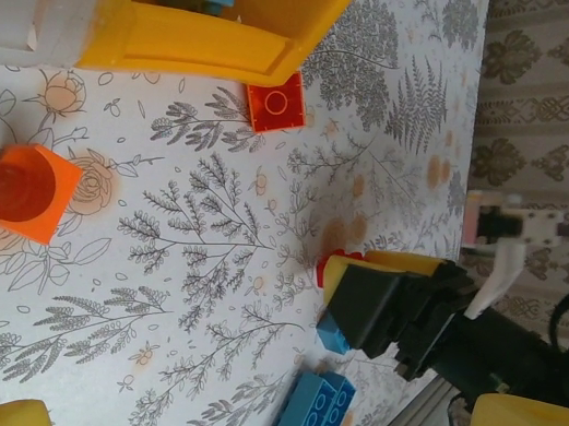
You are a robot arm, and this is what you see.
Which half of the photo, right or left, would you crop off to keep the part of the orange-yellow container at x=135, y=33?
Right.
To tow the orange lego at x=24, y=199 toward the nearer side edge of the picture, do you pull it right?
No.
